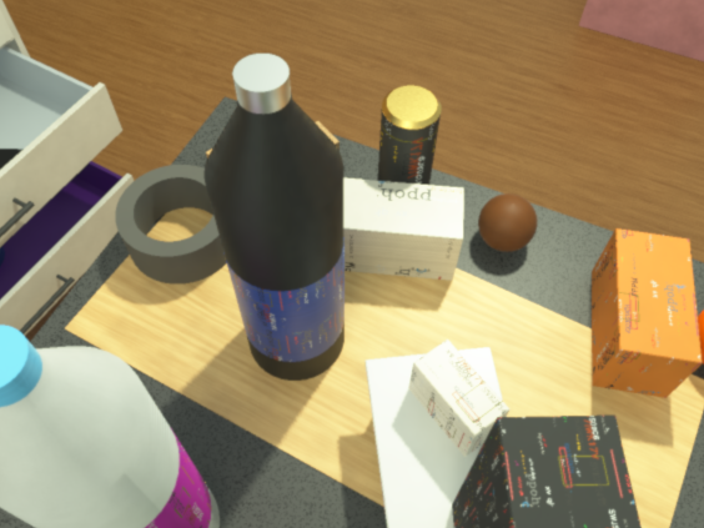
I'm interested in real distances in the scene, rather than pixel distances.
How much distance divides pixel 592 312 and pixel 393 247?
7.82 inches

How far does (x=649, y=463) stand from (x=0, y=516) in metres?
0.528

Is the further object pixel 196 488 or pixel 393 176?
pixel 393 176

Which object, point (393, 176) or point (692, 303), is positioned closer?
point (692, 303)

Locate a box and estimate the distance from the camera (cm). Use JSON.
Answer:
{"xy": [402, 229], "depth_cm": 61.1}

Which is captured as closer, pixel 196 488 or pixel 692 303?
pixel 196 488

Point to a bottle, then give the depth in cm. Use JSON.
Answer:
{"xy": [281, 222], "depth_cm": 41.2}

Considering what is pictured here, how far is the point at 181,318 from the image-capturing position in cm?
64.1

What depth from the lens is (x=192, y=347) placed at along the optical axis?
0.625m

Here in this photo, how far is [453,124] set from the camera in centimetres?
190.8

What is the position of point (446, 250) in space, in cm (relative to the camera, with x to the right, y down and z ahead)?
(8.6, -1.3, 62.3)

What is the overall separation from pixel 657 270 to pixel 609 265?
1.60 inches

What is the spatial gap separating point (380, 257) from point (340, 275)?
0.137 meters

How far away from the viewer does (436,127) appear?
61.5 cm

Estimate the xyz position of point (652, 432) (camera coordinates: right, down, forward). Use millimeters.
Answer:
(257, 144, 583)

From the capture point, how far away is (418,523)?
18.65 inches

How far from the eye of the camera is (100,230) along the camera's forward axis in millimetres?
1449

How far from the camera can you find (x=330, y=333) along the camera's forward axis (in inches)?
22.14

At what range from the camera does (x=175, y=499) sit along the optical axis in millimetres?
412

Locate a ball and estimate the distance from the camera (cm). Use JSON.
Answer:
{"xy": [507, 222], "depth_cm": 64.2}
